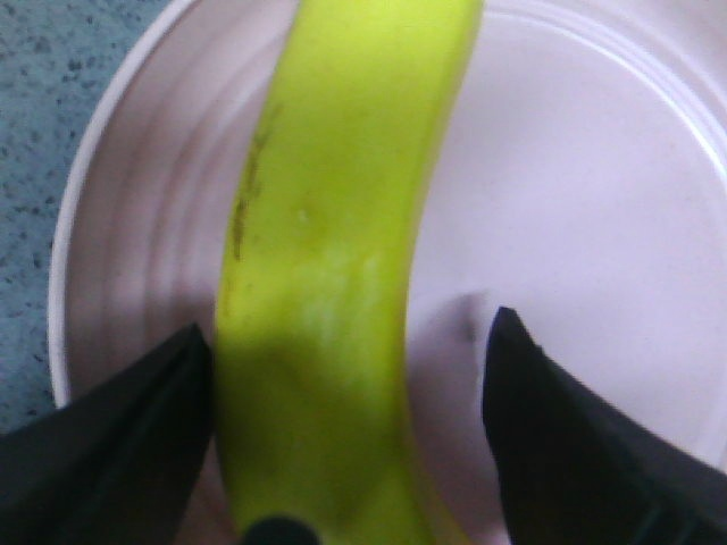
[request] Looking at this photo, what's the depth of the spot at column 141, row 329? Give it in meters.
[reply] about 0.127 m
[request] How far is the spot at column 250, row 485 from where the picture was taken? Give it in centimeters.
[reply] about 10.4 cm
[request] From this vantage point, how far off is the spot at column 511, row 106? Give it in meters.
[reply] about 0.153 m
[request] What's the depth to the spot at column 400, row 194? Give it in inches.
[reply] about 4.0 in
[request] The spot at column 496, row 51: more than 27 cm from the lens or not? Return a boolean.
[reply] false
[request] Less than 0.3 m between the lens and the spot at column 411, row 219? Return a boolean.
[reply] true
